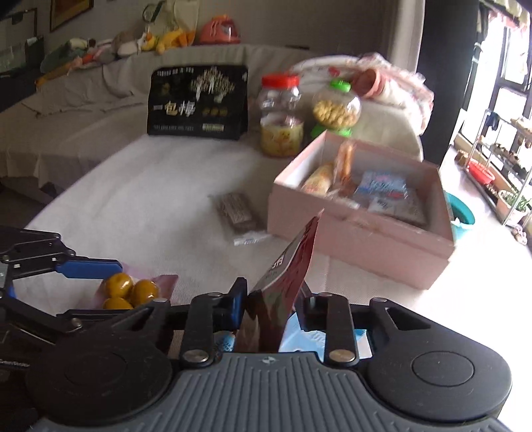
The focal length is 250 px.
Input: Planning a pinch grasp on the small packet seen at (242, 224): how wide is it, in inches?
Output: 1.6 inches
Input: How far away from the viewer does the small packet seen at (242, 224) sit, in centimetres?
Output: 30.2 centimetres
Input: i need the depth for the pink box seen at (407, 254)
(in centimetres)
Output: 21.5 centimetres
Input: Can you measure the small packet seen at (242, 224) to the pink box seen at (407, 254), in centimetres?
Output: 19.0 centimetres
